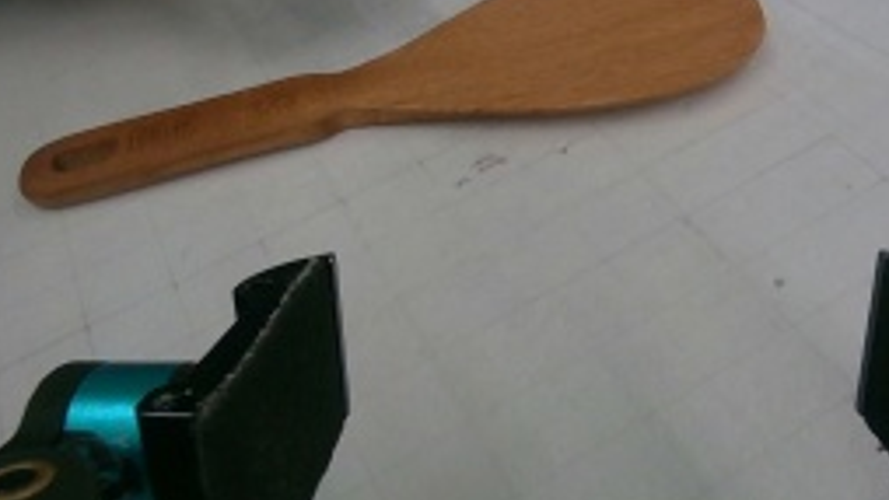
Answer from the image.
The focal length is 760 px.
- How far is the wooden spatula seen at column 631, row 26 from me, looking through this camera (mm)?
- Somewhere near 227 mm.
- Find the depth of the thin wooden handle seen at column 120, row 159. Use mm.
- 218 mm, roughly.
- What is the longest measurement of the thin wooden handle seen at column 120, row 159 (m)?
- It comes to about 0.095 m.
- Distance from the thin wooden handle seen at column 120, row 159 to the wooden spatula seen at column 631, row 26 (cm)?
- Looks like 15.4 cm.
